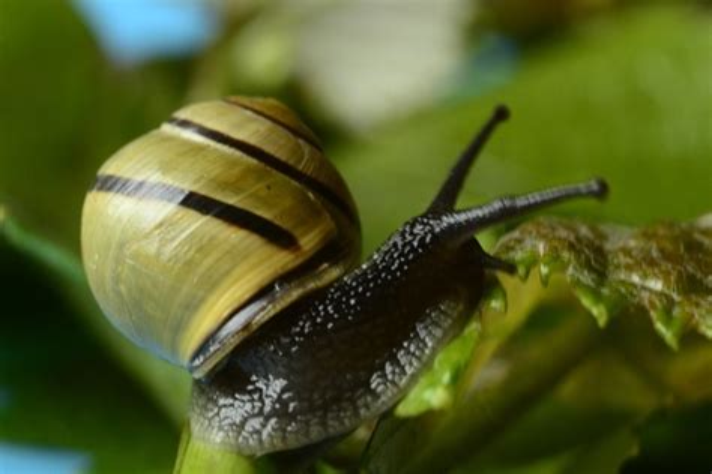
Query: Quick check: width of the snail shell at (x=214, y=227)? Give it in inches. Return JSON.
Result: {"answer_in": 0.7}
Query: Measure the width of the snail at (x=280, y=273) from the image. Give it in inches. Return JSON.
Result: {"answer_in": 0.9}
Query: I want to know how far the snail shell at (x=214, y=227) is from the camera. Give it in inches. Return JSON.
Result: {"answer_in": 5.2}
